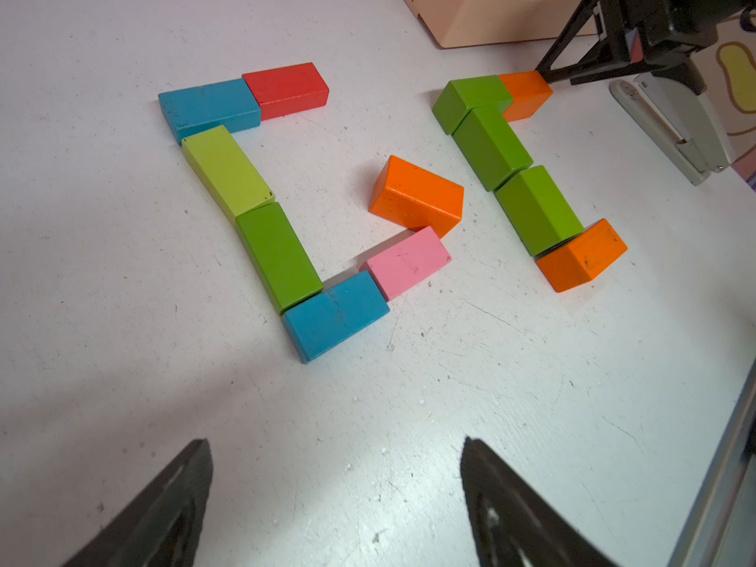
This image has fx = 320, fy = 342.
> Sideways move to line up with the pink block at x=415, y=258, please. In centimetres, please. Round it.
Right: 6 centimetres.
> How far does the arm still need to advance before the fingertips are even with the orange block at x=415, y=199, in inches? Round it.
Around 6 inches.
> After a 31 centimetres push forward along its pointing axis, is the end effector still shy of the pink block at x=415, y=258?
No.
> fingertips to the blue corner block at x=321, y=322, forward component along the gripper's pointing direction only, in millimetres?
Around 89 millimetres.
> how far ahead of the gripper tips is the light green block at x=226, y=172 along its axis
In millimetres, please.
Around 144 millimetres.
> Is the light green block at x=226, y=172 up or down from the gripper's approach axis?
Up.
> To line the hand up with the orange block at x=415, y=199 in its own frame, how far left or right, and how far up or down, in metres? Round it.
Right: 0.06 metres, up: 0.04 metres.
